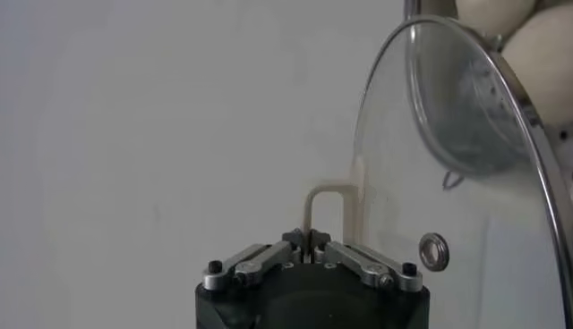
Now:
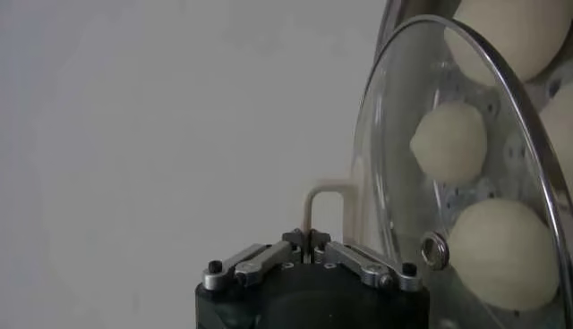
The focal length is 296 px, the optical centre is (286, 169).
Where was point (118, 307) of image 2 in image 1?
[143, 217]
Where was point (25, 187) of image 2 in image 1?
[53, 96]
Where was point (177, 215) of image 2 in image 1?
[201, 126]
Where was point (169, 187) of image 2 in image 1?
[194, 98]
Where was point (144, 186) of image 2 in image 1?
[169, 96]
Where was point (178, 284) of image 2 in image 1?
[201, 196]
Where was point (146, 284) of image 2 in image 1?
[170, 195]
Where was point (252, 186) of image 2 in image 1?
[276, 98]
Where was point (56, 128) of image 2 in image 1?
[82, 36]
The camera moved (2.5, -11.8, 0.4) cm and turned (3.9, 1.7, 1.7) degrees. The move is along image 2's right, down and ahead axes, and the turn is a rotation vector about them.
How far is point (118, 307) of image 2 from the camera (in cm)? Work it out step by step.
In image 1: (143, 217)
Lens distortion: small
Without the rotation = (143, 217) rotated by (-3.9, -1.7, -1.7) degrees = (132, 243)
Disparity in y = 243 - 307 = -64 px
Pixels from centre = 243 - 169 = 74 px
Depth = (focal length * move down - pixels from centre * move ahead) / disparity = (296 * (-11.8) - 74 * 0.4) / (-64) = (-3492.8 - 29.6) / (-64) = -3522.4 / (-64) = 55.0 cm
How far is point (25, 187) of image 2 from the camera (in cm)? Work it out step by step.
In image 1: (53, 96)
Lens distortion: small
Without the rotation = (53, 96) rotated by (-3.9, -1.7, -1.7) degrees = (40, 123)
Disparity in y = 123 - 187 = -64 px
Pixels from centre = 123 - 169 = -46 px
Depth = (focal length * move down - pixels from centre * move ahead) / disparity = (296 * (-11.8) - (-46) * 0.4) / (-64) = (-3492.8 - (-18.4)) / (-64) = -3474.4 / (-64) = 54.3 cm
